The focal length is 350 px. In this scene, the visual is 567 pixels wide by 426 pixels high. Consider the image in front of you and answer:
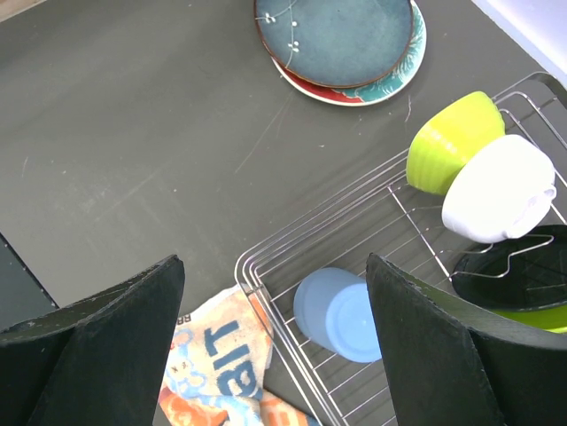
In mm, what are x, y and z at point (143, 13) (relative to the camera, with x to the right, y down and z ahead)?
(-196, -282, 480)

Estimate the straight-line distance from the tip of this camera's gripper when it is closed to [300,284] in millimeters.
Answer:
255

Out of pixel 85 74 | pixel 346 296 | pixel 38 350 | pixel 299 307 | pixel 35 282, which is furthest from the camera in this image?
pixel 85 74

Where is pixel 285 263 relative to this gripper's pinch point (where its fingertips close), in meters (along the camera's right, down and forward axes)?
(0.007, 0.038, 0.279)

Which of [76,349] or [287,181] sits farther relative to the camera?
[287,181]

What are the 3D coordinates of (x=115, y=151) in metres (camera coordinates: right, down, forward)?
(-0.215, -0.083, 0.442)

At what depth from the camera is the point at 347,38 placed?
0.47 metres

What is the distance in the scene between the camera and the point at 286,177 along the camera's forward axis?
17.61 inches

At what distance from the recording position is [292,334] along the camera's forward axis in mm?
407

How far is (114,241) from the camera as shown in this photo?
422mm

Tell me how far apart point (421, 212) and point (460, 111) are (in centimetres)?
15.9

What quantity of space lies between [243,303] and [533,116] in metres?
0.47

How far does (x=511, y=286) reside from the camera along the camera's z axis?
0.34 meters

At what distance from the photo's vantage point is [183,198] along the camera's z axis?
17.16 inches

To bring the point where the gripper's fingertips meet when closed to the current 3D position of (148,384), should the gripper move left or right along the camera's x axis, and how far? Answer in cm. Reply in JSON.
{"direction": "left", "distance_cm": 3.9}

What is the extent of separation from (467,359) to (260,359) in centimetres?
32.1

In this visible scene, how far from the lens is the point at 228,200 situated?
438 mm

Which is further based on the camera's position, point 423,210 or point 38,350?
point 423,210

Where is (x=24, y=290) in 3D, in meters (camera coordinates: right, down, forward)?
(-0.305, 0.088, 0.404)

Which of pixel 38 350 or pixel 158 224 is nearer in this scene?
pixel 38 350

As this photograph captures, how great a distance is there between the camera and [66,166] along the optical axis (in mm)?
436

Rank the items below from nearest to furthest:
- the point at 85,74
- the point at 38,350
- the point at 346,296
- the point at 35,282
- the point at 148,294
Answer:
1. the point at 38,350
2. the point at 148,294
3. the point at 346,296
4. the point at 35,282
5. the point at 85,74

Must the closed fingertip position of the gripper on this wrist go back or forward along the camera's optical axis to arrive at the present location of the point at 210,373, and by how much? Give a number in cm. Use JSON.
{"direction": "forward", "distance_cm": 20.1}

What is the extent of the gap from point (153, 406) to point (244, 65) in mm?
449

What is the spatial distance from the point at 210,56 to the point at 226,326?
1.159 feet

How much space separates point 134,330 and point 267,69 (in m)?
0.44

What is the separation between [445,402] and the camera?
0.08 meters
